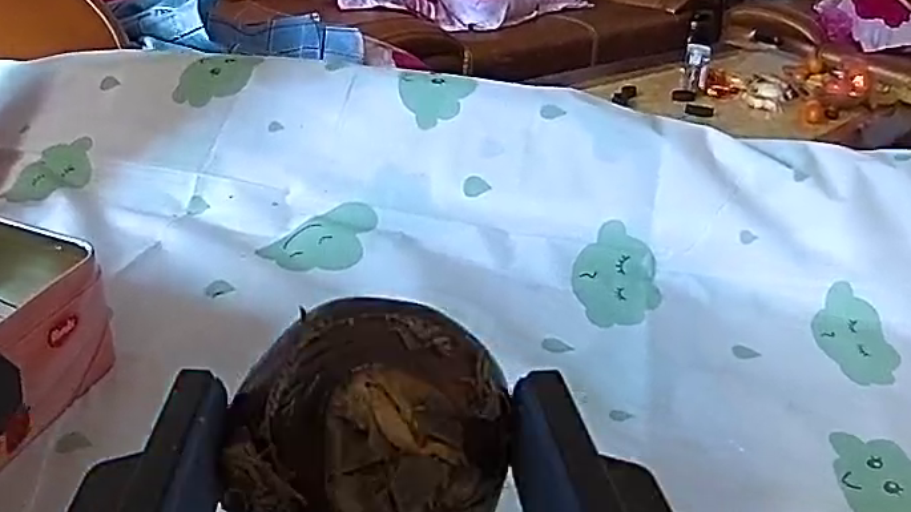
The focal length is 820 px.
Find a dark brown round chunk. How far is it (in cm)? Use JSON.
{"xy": [365, 450], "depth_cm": 10.5}
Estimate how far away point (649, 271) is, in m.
0.380
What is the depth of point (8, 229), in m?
0.311
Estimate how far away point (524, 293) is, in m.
0.369
